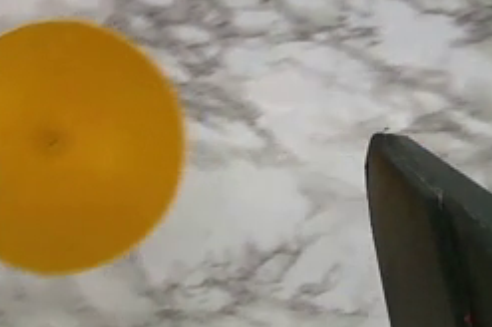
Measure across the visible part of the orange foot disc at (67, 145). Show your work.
True size ≈ 8.1 cm
Opposite edges: (12, 32), (121, 254)
Apparent size = √((121 − 12)² + (254 − 32)²) = 247 px
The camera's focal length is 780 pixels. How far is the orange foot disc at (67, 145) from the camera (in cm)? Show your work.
Distance = focal length × true size / apparent size = 780 × 8.1 / 247 = 25.6 cm
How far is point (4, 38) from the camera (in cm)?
25.6
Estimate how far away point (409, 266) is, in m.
0.119
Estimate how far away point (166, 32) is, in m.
0.437
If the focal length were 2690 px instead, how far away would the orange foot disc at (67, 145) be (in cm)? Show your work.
Distance = focal length × true size / apparent size = 2690 × 8.1 / 247 = 88.2 cm
